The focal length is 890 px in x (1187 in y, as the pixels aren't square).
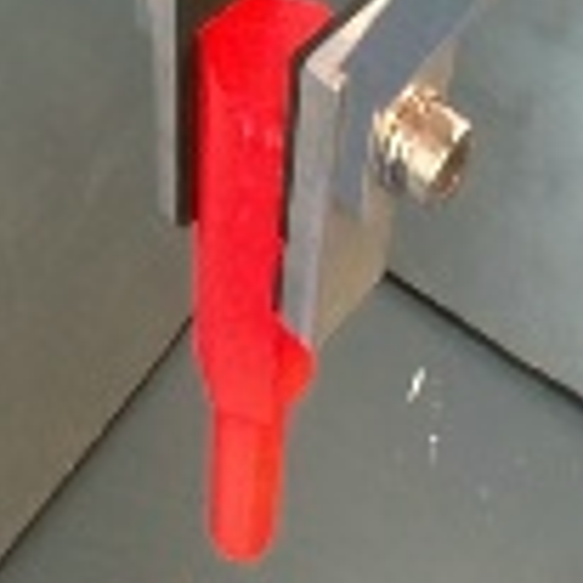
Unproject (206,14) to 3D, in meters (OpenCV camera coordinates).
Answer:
(-0.014, -0.033, 0.146)

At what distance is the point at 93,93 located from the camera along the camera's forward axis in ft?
1.502

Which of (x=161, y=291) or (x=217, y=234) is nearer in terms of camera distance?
(x=217, y=234)

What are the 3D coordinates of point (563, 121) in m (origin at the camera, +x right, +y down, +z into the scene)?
(0.137, -0.064, 0.473)

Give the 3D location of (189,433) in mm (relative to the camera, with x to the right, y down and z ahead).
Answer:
(-53, 55, 455)

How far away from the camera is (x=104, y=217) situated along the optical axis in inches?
17.94

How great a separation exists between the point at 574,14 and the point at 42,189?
0.273 metres

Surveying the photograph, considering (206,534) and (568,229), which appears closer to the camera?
(206,534)

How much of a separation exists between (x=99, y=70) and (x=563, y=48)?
0.774 feet

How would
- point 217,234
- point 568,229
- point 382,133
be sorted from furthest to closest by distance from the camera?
point 568,229
point 217,234
point 382,133

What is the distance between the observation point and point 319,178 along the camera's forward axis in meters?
0.124

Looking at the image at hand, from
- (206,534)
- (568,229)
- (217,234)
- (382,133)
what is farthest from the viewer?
(568,229)

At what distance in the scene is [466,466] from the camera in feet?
1.490

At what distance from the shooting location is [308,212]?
12.7cm

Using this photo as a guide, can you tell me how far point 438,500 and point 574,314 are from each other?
0.106 metres

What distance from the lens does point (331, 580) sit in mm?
415

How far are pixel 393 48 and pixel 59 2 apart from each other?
1.210ft

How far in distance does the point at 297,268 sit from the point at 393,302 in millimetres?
381

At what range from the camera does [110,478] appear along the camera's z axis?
43.7 centimetres

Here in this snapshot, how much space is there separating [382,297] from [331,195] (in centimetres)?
39.0

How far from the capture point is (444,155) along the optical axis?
0.119 metres

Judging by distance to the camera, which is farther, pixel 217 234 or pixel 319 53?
pixel 217 234

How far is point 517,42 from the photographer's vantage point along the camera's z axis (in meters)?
0.480
